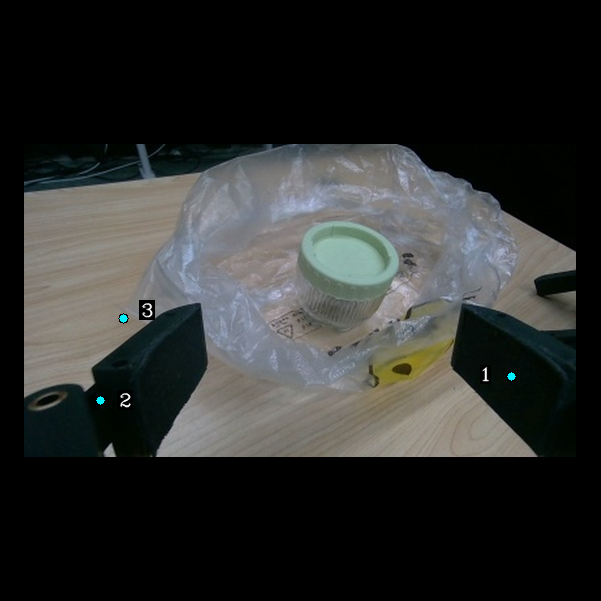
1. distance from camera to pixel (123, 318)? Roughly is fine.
0.23 metres
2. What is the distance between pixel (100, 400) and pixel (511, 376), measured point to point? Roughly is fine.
0.10 metres
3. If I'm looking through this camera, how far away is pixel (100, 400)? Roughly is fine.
0.06 metres
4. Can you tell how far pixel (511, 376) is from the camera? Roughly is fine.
0.07 metres
